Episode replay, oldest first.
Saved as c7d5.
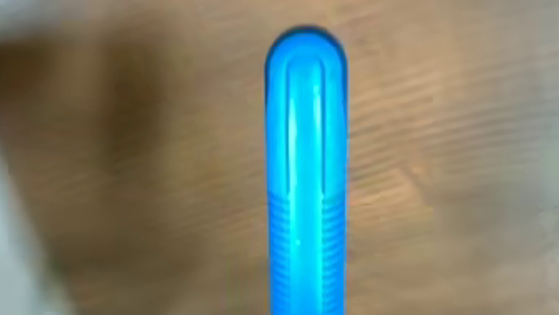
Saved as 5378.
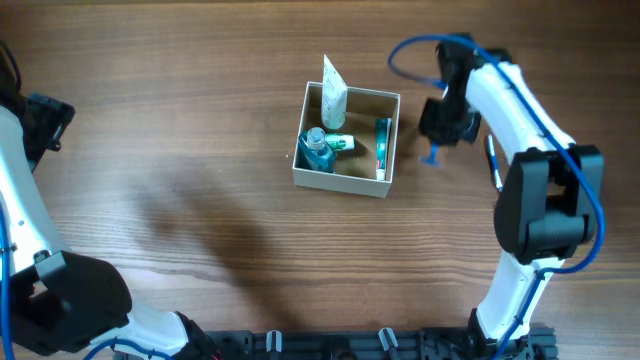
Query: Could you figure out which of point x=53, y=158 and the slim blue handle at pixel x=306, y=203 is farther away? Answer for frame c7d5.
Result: I think point x=53, y=158.
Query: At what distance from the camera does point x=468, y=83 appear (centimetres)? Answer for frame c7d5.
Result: I'd say 13.2 cm.
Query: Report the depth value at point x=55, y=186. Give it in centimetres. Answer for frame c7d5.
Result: About 15.3 cm.
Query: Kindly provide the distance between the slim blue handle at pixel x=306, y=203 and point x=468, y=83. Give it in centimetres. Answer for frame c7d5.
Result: It's about 8.1 cm.
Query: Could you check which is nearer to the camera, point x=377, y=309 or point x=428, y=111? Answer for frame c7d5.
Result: Point x=428, y=111 sits closer.
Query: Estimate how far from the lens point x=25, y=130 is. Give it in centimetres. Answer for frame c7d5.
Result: That's 14.7 cm.
